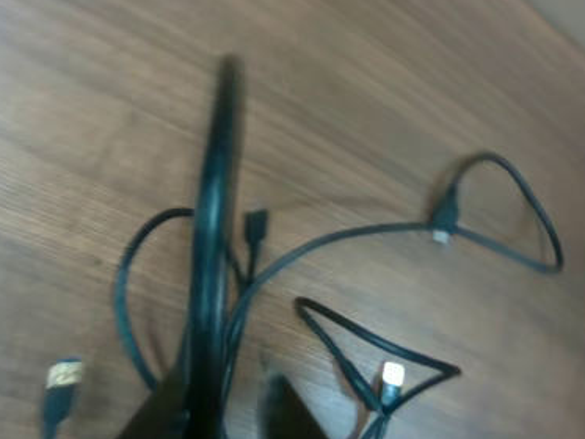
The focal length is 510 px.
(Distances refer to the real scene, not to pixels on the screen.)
Straight-line distance, the spot at pixel (126, 240) to the spot at pixel (570, 217)?
=> That's roughly 0.424 metres.
Find the depth of the spot at pixel (91, 370).
=> Approximately 0.289 metres.
Could you tell me how far apart the spot at pixel (557, 61) and the spot at pixel (18, 366) really are?
=> ~0.535 metres
For this image, determine the depth of the spot at pixel (557, 61).
=> I'd estimate 0.522 metres.
How much extra distance from the camera does the spot at pixel (469, 11) have compared with the spot at pixel (18, 366)?
=> 0.197 metres.
